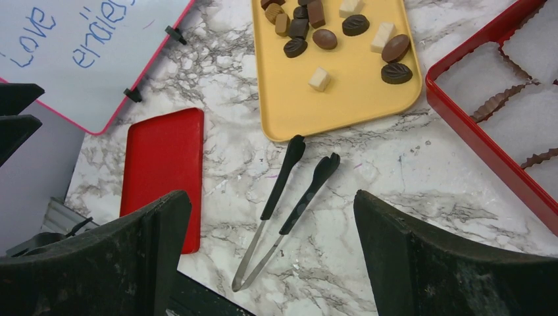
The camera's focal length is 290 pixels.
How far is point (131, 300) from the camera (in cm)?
9.3
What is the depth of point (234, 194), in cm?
44.4
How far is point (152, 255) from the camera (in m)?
0.108
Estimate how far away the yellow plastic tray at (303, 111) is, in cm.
41.4
